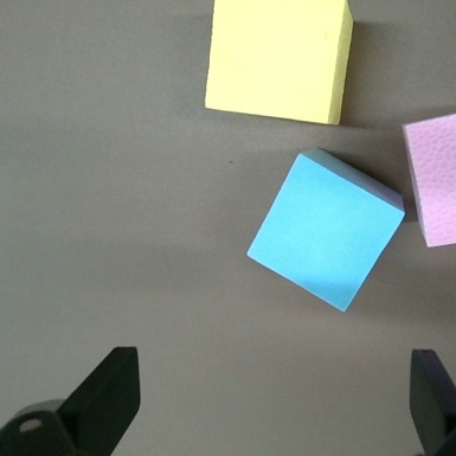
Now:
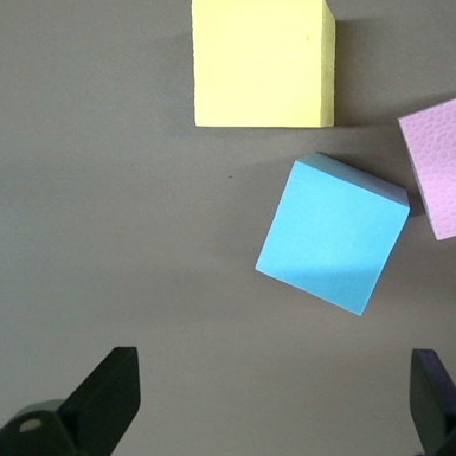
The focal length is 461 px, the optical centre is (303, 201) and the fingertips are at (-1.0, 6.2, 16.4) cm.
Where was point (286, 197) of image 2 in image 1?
[285, 188]
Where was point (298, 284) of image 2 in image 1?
[287, 274]
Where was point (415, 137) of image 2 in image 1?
[418, 145]
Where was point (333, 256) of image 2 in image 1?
[324, 251]
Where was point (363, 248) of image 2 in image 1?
[354, 246]
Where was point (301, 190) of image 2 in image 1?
[300, 183]
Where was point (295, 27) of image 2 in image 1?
[314, 23]
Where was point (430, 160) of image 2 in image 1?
[430, 169]
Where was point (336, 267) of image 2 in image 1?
[326, 262]
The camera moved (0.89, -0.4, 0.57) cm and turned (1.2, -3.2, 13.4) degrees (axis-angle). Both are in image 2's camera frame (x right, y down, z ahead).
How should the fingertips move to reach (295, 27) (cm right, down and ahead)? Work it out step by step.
Same point in image 1: (314, 23)
Lens distortion: small
With the camera's turn undone = (314, 23) rotated by (-1.2, 3.2, -13.4) degrees = (299, 33)
Shift in y = 33 - 27 = 6 px, too small to triangulate
Estimated depth ~ 20.7 cm
Right of the camera = (x - centre x) * depth / focal length = (295 - 303) * 20.7 / 461 = -0.4 cm
Down from the camera = (y - centre y) * depth / focal length = (27 - 201) * 20.7 / 461 = -7.8 cm
Offset = (right, down, depth) - fingertips = (-0.4, -7.8, 20.7) - (-1.0, 6.2, 16.4) = (0.6, -14.0, 4.3) cm
Between the fingers? no
